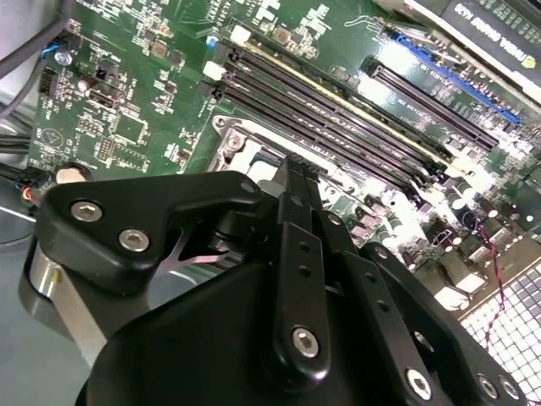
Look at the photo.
Give me the depth of the spot at (40, 132). Answer in a sentence. Answer: The depth of the spot at (40, 132) is 19.9 cm.
The spot at (62, 74): less than 10 cm from camera? Answer: No
Which of the two, the spot at (228, 194) or the spot at (259, 150), is further from the camera? Answer in a sentence. Answer: Of the spot at (228, 194) and the spot at (259, 150), the camera is farther from the spot at (259, 150).
Can you measure the spot at (62, 74) to the spot at (385, 199)? Answer in a sentence. Answer: The Euclidean distance from the spot at (62, 74) to the spot at (385, 199) measures 20.7 cm.
The spot at (518, 201) is how far from the camera? Answer in a sentence. Answer: Along the camera's viewing axis, the spot at (518, 201) is 22.3 cm out.
Measure how far the spot at (310, 109) and the spot at (228, 194) are from each other. Answer in a sentence. Answer: The distance from the spot at (310, 109) to the spot at (228, 194) is 10.6 cm.
